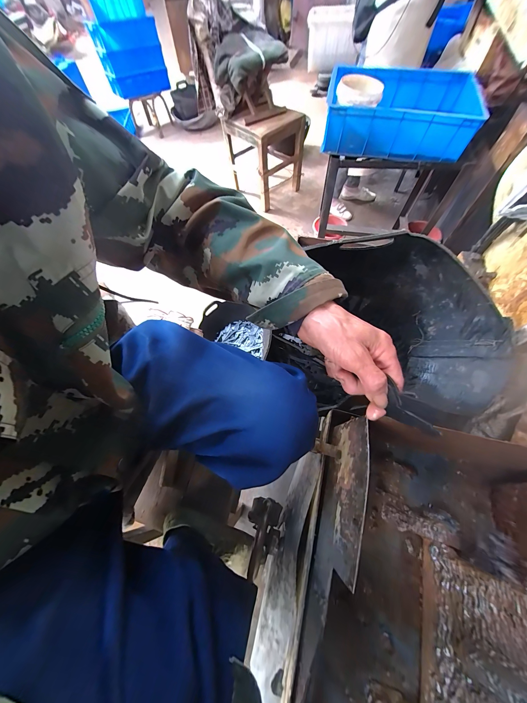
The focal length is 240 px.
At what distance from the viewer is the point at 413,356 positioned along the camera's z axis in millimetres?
546

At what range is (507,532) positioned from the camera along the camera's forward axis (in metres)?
0.342

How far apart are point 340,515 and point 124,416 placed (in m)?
0.275

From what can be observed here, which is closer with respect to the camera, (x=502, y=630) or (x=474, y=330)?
(x=502, y=630)

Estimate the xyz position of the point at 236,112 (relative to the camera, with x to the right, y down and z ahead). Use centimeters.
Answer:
(-19.7, -173.7, 172.3)

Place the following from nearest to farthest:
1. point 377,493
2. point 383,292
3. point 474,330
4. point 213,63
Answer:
point 377,493 < point 474,330 < point 383,292 < point 213,63

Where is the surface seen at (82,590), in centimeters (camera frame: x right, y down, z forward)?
(-15.7, 20.8, 20.6)

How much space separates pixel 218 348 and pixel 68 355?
13.6 cm

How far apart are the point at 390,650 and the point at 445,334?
19.90 inches

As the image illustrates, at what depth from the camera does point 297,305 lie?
0.243m

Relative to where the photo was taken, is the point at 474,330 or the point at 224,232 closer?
the point at 224,232

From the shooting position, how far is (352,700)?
28.9 cm

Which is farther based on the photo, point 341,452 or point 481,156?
point 481,156

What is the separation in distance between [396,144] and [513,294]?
76.9 cm

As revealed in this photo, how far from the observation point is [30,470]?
219 millimetres

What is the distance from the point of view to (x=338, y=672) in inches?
11.97

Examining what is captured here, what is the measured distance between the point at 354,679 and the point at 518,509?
31.0 cm

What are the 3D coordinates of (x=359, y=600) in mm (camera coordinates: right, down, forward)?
(132, 341, 325)

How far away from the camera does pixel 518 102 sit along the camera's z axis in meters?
0.963

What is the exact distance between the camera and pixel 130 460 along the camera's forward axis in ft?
0.855

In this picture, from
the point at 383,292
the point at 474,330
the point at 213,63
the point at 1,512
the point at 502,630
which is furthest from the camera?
the point at 213,63

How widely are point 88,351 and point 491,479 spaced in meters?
0.577

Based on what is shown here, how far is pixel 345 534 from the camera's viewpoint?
24.9 centimetres
